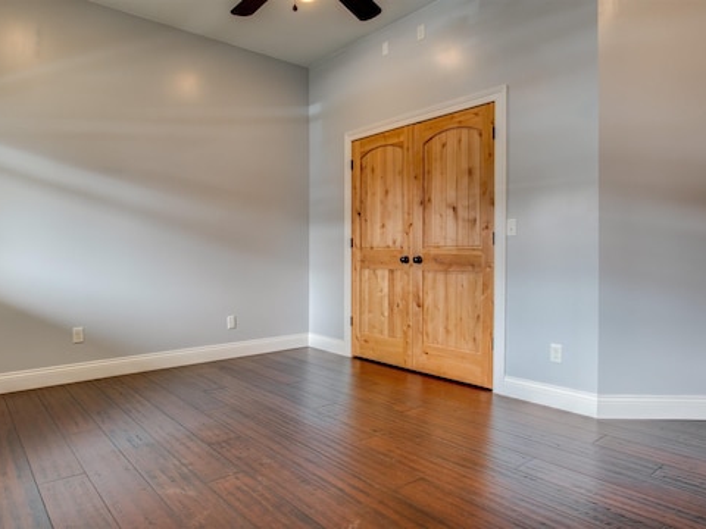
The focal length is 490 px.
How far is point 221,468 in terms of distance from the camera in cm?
222

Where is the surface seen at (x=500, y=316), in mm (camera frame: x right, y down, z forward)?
(1032, 367, 3482)

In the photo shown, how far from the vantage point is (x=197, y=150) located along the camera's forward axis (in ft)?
14.0

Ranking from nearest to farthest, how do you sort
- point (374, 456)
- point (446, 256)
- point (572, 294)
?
point (374, 456), point (572, 294), point (446, 256)

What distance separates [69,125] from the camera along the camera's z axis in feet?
11.7

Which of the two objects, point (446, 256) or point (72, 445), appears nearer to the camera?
point (72, 445)

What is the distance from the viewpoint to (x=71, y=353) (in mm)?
3594

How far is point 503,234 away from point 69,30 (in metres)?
3.55

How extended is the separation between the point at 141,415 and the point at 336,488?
4.92 ft

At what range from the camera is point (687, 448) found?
2.56m

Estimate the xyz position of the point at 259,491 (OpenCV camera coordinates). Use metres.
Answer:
(-0.39, 0.95, 2.01)

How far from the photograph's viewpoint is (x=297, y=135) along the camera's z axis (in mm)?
4993

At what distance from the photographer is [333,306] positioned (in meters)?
4.84

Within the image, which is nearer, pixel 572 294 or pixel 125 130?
pixel 572 294

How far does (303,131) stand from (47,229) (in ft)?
8.58

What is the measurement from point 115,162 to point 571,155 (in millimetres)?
3329

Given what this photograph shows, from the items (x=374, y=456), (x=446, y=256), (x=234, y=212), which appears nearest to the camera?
(x=374, y=456)

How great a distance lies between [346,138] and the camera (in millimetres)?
4673

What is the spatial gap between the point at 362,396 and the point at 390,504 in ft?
4.84

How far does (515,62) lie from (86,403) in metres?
3.68

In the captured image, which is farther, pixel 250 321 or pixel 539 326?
pixel 250 321

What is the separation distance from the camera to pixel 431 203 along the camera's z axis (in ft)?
12.9

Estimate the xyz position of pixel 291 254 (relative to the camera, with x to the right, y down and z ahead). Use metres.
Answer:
(-0.63, -0.10, 4.96)
